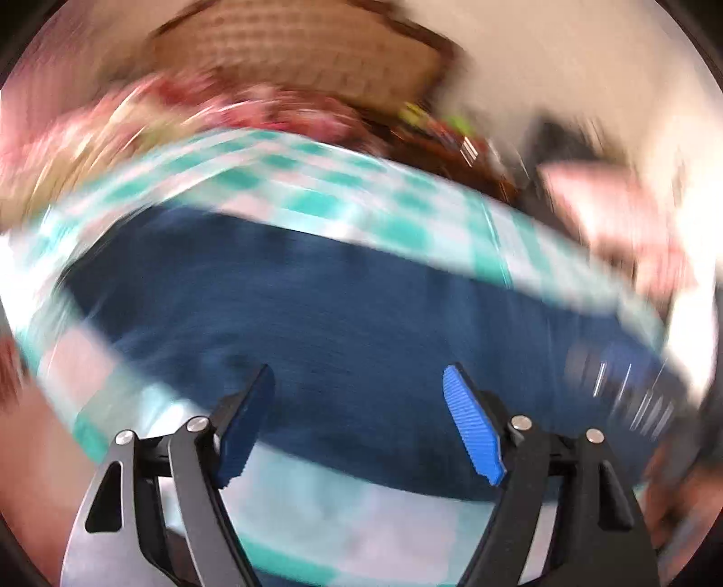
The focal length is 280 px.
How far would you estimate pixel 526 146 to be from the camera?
40.88 inches

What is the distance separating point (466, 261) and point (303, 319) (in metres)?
0.21

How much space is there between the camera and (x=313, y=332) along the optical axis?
175 mm

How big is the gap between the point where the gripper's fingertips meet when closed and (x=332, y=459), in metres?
0.05

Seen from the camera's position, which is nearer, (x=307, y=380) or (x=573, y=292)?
(x=307, y=380)

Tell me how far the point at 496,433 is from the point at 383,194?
368mm

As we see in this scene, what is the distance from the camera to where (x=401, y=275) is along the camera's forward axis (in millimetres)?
233

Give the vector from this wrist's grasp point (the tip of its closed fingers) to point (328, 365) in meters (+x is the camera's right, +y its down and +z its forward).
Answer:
(-0.019, 0.006, 0.031)

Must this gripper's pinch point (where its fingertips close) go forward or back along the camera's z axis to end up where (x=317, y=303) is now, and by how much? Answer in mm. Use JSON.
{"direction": "forward", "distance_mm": 62}

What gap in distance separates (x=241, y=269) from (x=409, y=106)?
4.373ft

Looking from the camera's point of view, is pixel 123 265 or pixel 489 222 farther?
pixel 489 222

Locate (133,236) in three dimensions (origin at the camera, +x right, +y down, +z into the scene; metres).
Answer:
(-0.203, -0.054, 0.182)

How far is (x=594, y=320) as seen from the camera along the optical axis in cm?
26.2

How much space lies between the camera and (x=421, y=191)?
1.430 feet

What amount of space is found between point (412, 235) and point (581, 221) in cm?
76.0

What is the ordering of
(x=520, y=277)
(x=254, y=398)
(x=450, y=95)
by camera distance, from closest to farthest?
(x=254, y=398), (x=520, y=277), (x=450, y=95)

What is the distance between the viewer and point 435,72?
100.3 cm

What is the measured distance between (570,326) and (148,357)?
0.37 m

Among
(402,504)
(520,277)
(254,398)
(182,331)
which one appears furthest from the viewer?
(520,277)

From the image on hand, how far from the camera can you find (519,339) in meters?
0.21

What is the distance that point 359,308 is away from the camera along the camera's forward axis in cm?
19.7

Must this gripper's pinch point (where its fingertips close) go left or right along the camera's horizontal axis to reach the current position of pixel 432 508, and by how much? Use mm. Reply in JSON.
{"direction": "right", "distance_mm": 40}

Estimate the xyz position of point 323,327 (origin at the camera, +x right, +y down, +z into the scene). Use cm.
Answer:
(-2.4, 2.0, 17.9)

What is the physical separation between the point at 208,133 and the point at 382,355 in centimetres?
60.0

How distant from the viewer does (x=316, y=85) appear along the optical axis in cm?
116.2

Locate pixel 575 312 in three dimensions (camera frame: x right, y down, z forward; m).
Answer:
(0.259, 0.019, 0.261)

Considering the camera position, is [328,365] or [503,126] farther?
[503,126]
